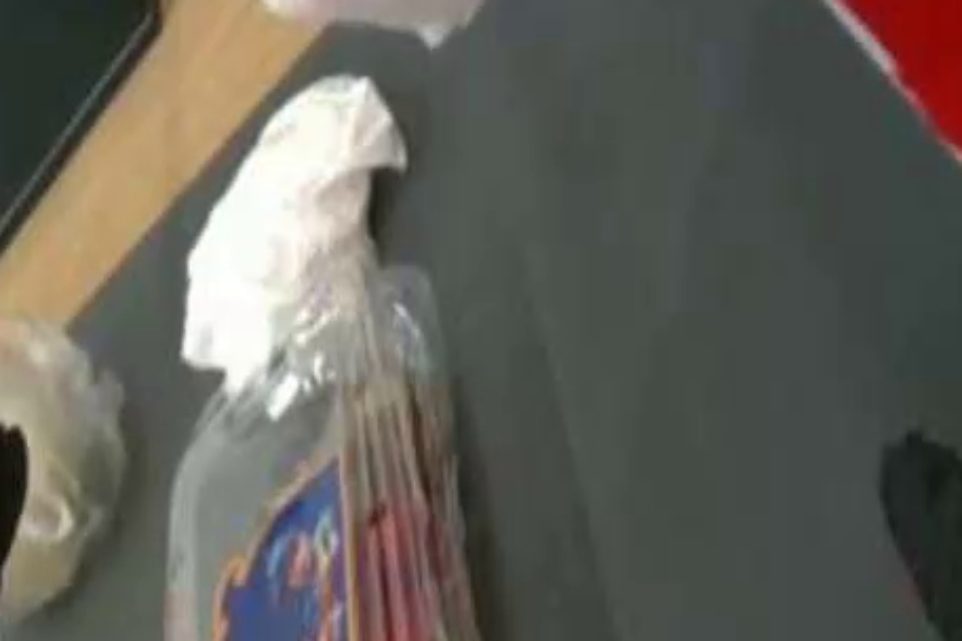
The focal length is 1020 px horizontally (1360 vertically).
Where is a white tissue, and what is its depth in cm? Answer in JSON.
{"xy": [292, 207], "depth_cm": 33.8}
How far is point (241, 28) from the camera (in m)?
0.476
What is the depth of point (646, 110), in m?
0.294
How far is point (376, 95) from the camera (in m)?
0.351
